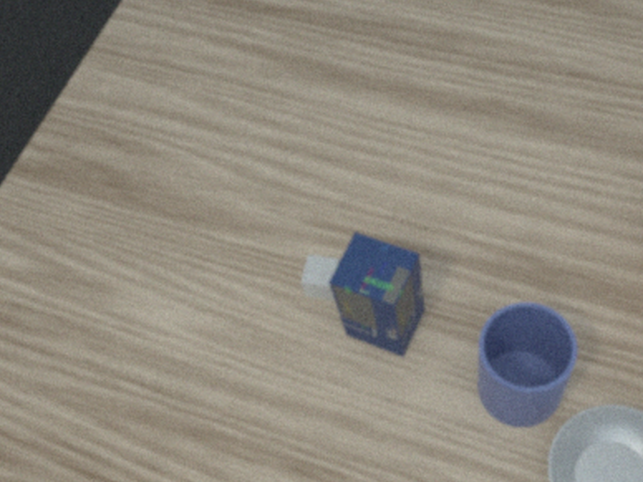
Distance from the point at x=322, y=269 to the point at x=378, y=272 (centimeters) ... 10.7
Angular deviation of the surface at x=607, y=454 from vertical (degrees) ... 90
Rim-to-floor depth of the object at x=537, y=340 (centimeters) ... 8.8
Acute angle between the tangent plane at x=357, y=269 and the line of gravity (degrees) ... 90
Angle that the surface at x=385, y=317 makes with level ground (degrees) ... 90
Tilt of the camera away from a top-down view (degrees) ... 31
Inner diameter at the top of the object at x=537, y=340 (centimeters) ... 6.3
